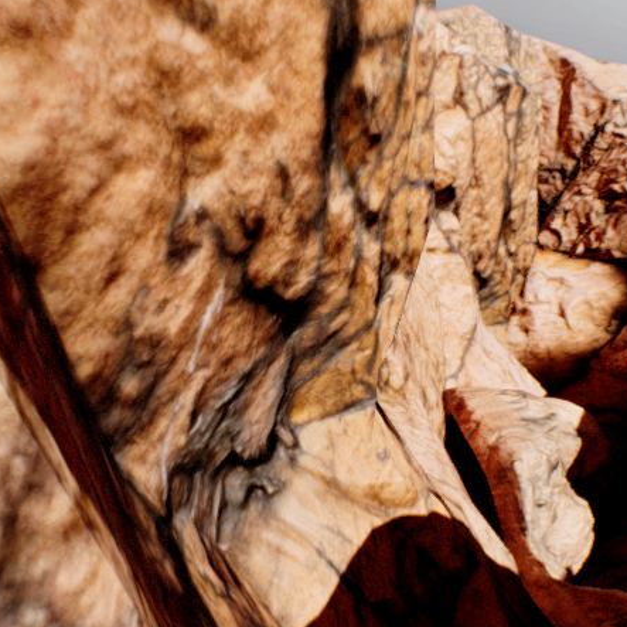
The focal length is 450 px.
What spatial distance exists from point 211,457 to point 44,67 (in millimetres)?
6562

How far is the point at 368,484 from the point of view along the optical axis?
432 inches

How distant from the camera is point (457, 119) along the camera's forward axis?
82.5 ft

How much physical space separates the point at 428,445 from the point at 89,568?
13921 mm

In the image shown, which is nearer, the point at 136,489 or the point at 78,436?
the point at 78,436

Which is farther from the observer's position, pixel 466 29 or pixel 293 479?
pixel 466 29

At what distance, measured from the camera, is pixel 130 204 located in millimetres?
4595

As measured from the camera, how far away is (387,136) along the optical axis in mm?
8565

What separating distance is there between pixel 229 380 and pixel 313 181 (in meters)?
3.54

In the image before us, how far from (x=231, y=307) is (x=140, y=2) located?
3.93 m

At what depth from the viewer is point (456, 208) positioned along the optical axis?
26519 millimetres

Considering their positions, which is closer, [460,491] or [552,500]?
[460,491]

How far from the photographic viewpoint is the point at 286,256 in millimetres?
7447

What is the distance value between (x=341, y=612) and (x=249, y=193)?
26.5 feet

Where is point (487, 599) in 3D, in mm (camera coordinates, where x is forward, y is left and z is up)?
(11170, -4235, -6981)

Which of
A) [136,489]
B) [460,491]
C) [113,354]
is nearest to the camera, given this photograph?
[113,354]

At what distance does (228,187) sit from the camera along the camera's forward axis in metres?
5.81

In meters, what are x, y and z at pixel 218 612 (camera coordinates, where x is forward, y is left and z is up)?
(6.26, 1.32, -4.14)

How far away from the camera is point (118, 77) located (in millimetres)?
4049

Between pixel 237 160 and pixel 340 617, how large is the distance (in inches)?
335

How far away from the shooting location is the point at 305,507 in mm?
10052

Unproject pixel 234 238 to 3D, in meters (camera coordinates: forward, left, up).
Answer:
(6.25, 1.11, 1.04)

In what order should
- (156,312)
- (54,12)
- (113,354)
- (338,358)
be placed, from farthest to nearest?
(338,358), (156,312), (113,354), (54,12)
